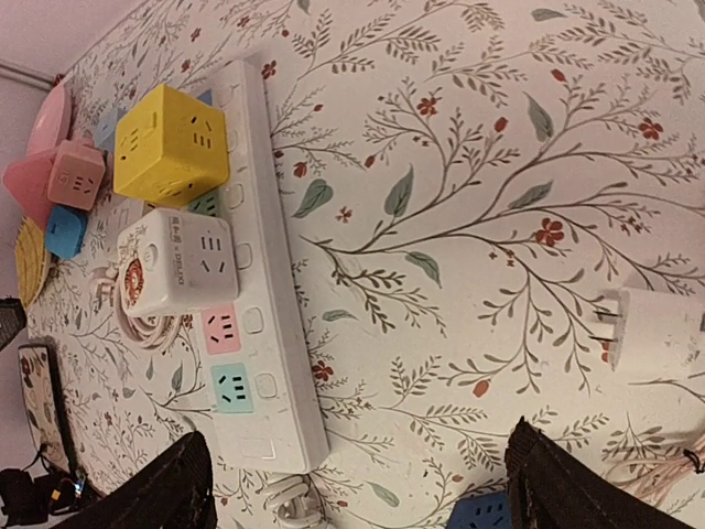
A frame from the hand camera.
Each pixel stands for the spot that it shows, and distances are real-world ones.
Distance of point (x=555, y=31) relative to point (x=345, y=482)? 32.7 centimetres
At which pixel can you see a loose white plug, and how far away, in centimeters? (x=661, y=331), 13.4 centimetres
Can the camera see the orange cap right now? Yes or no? No
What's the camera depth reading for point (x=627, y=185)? 16.6 centimetres
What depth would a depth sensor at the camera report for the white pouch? White pouch not visible
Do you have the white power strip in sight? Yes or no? Yes
